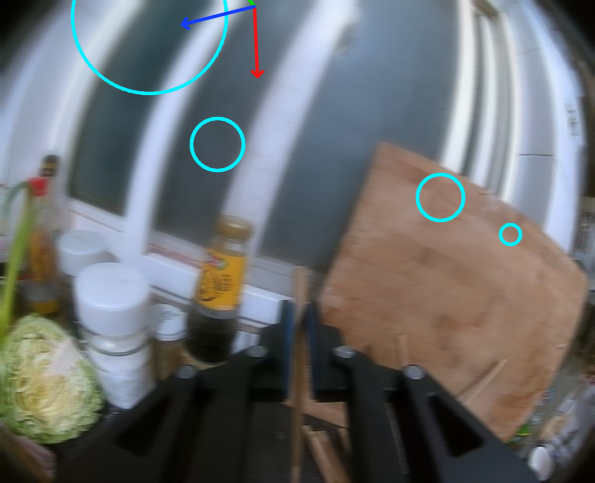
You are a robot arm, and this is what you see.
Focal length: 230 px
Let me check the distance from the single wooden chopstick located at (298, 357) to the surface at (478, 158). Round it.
roughly 19 inches
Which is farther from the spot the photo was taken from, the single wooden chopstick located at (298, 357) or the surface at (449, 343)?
the surface at (449, 343)
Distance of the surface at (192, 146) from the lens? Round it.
roughly 9 inches
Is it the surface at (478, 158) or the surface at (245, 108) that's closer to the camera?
the surface at (245, 108)
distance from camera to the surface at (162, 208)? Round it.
roughly 10 inches
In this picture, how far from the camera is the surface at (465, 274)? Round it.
roughly 9 inches
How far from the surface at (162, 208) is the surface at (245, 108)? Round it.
roughly 6 inches
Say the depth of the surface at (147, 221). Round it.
roughly 9 inches
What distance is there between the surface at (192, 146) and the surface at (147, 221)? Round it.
roughly 4 inches
